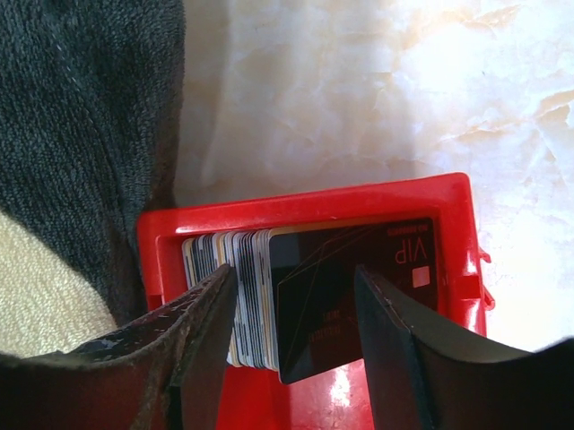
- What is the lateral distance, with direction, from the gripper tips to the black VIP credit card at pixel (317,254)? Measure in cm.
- Right: 0.7 cm
